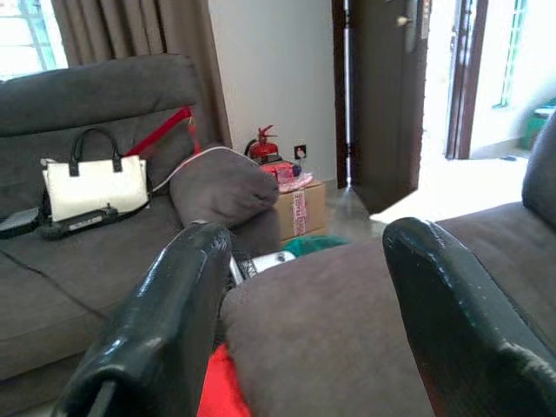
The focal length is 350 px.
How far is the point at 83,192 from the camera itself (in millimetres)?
1077

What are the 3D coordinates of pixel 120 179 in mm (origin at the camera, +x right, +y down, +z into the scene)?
(-504, -78, 1123)

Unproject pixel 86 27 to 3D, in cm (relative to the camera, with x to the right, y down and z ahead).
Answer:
(-76.6, -70.6, 140.4)

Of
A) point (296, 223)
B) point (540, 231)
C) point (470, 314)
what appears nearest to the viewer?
point (470, 314)

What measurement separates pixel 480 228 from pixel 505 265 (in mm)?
95

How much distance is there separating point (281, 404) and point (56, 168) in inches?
40.42

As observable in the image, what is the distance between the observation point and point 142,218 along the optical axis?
1052 millimetres

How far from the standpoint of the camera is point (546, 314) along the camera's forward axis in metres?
0.506

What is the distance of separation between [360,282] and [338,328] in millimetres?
81

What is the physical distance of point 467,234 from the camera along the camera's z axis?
607 mm

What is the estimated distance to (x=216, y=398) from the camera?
44.1cm

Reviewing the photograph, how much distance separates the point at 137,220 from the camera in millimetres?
1046

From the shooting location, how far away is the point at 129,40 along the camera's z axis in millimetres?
1492

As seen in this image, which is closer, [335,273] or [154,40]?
[335,273]

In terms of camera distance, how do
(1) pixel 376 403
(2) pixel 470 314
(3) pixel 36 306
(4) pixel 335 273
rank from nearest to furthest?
1. (2) pixel 470 314
2. (1) pixel 376 403
3. (4) pixel 335 273
4. (3) pixel 36 306

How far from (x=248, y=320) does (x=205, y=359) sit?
40.6 cm

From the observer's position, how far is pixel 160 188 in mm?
1271

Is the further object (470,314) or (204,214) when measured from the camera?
(204,214)

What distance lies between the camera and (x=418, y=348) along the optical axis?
0.276 feet

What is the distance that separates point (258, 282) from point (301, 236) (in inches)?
30.43

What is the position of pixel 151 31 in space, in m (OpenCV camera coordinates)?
(-0.534, -0.729, 1.484)

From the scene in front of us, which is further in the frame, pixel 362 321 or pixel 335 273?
pixel 335 273

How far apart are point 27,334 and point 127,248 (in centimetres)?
28.2
